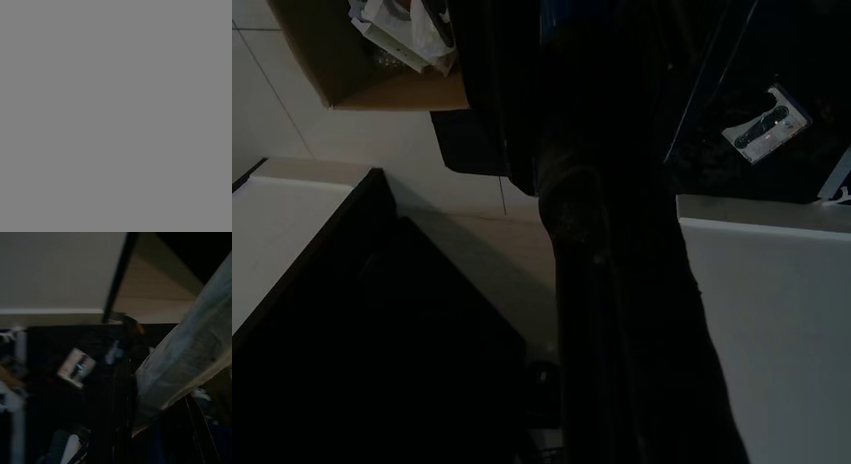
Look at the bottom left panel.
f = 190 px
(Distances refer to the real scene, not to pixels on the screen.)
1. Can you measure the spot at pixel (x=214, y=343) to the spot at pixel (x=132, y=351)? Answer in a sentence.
I get 0.516 m.
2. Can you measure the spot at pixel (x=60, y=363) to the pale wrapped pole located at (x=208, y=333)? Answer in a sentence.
I get 0.584 m.
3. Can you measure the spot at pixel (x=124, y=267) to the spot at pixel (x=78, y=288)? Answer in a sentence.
I get 0.152 m.
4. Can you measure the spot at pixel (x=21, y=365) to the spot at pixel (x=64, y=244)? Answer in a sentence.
I get 0.362 m.
